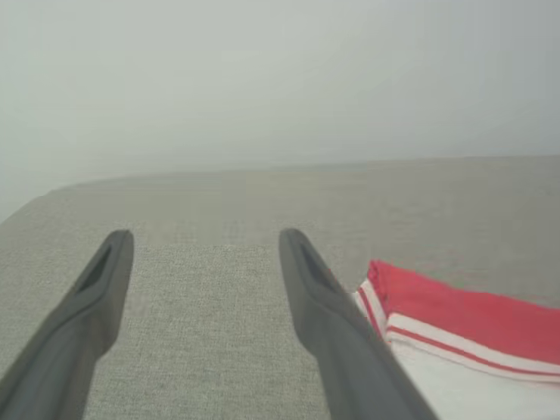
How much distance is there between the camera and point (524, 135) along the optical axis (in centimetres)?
64.8

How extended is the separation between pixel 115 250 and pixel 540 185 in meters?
0.432

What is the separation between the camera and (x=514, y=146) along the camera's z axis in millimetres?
657

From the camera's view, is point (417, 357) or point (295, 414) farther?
point (417, 357)

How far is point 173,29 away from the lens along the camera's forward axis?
0.561 metres

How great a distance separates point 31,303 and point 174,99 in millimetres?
436

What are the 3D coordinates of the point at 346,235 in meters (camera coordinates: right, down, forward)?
(0.057, 0.022, 0.336)

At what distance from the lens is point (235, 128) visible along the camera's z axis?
2.111 ft

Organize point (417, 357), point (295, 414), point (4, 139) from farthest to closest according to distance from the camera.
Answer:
1. point (4, 139)
2. point (417, 357)
3. point (295, 414)

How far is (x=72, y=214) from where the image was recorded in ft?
1.339

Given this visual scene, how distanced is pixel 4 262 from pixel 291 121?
18.50 inches

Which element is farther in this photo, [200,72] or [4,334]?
[200,72]

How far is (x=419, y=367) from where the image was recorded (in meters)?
0.227

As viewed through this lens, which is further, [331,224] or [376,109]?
[376,109]

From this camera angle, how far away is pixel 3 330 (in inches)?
9.94

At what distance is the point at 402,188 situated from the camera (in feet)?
1.338

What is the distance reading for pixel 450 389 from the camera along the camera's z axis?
0.707ft

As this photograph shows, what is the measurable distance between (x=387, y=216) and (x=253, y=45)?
366mm

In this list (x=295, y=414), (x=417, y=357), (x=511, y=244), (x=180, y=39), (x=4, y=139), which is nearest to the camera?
(x=295, y=414)

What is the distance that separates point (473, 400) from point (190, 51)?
1.868 feet

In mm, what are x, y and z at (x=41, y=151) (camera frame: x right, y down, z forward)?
(-475, -118, 673)

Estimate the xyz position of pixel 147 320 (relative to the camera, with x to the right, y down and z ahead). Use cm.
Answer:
(-9.6, 8.0, 25.5)

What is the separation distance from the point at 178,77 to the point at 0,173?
18.16 inches
